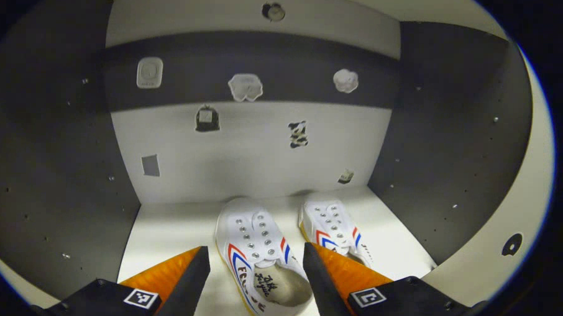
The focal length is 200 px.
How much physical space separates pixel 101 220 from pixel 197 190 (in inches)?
7.31

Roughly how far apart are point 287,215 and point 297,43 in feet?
1.062

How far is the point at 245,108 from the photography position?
27.7cm

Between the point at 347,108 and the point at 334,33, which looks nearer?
the point at 334,33

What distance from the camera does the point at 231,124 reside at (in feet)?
0.934

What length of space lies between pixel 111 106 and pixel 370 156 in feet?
1.668

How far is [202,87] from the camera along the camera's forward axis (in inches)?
9.31

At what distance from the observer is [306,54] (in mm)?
255

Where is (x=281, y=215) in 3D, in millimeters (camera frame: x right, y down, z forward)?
(1, 119, 346)

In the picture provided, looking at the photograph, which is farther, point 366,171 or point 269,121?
point 366,171

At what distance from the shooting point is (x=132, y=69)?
18.1 centimetres

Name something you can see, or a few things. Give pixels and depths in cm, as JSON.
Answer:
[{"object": "back panel", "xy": [242, 164], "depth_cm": 33.1}, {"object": "bottom shelf", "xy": [168, 232], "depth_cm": 26.2}]

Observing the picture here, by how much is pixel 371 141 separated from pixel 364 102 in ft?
0.358

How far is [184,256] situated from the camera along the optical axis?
11.5cm

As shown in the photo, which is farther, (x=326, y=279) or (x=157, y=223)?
(x=157, y=223)

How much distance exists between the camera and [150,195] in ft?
0.990

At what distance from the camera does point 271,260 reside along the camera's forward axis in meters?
0.218

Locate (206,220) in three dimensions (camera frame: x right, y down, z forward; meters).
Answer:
(-0.127, 0.124, 0.310)
